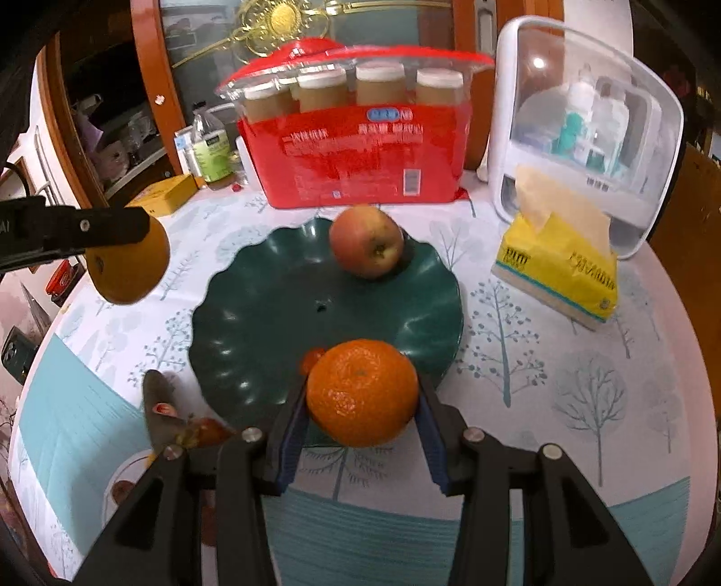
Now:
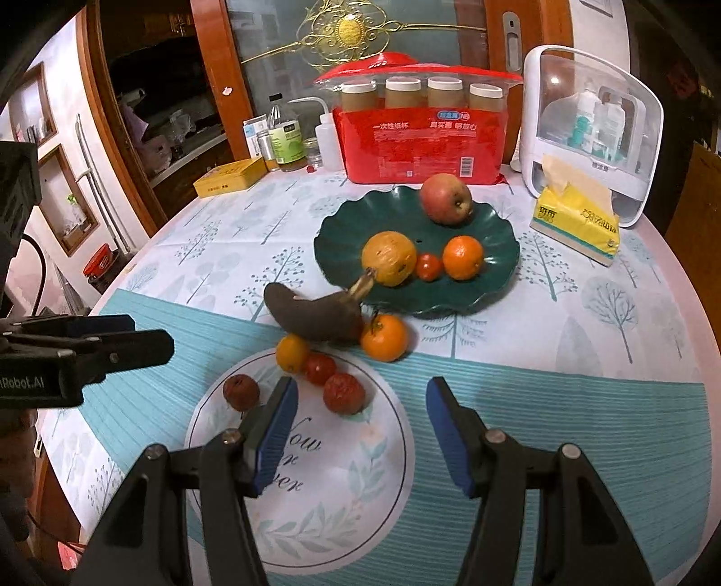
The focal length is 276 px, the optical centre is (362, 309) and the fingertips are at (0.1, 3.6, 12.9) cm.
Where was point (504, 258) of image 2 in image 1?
[439, 341]
